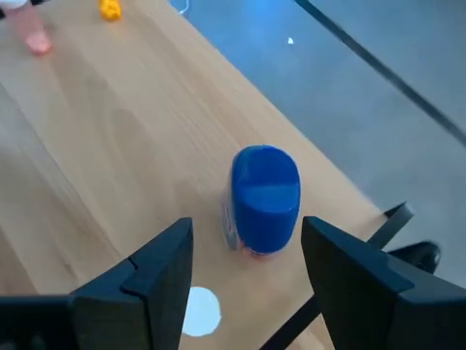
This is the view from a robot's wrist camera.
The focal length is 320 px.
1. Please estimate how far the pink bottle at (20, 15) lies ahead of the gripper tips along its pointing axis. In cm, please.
20.8
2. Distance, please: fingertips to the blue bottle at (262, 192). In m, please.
0.069
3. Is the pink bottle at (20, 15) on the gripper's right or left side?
left
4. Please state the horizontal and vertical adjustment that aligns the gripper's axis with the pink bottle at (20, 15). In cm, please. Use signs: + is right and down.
(-18.8, -9.2)
